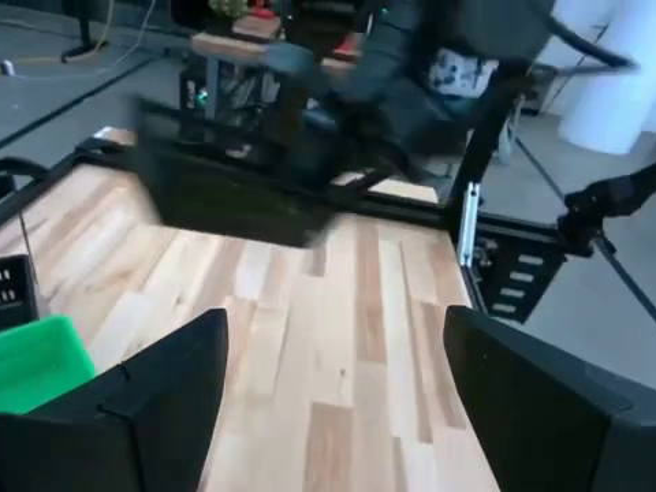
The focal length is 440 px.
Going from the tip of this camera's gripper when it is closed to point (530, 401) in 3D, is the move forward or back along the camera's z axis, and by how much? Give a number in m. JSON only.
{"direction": "back", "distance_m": 0.034}

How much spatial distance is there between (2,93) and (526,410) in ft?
12.653

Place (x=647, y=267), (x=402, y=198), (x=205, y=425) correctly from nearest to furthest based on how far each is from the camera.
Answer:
(x=205, y=425) → (x=402, y=198) → (x=647, y=267)

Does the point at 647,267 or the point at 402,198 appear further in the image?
the point at 647,267

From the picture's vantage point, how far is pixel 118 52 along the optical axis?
379.1cm

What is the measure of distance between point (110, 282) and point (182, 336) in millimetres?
554

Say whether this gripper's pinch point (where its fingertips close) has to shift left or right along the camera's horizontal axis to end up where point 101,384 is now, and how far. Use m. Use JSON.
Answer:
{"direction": "left", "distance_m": 0.036}

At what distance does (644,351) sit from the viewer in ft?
7.229

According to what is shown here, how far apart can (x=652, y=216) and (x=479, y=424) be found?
427.7 cm

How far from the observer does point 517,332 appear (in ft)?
0.297

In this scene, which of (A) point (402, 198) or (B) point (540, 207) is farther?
(B) point (540, 207)

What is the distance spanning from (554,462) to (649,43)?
14.020 feet

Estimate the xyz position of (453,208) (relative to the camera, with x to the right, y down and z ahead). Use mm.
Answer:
(231, -70, 846)

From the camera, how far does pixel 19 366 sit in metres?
0.355

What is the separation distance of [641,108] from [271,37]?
3152 millimetres

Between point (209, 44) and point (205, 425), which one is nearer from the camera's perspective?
point (205, 425)

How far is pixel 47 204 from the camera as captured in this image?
2.234 feet

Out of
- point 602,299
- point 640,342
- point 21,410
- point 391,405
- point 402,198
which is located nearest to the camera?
point 21,410

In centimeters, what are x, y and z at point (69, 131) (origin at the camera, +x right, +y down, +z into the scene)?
(-162.2, -71.5, 264.8)

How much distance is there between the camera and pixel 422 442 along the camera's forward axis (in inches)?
18.85

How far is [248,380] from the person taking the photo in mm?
493

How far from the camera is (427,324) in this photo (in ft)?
2.098

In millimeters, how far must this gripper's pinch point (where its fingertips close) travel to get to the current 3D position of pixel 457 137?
259

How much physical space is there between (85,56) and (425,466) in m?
4.350

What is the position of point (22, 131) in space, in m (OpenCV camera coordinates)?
(-1.849, -0.692, 2.533)

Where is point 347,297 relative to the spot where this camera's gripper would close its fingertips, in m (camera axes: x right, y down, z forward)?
(0.026, 0.055, 0.542)

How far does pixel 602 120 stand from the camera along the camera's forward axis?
374.9 centimetres
